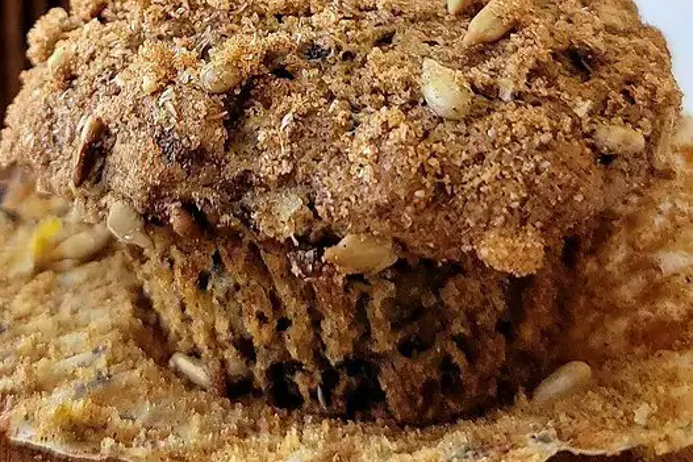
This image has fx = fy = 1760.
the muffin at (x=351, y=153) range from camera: 221 millimetres
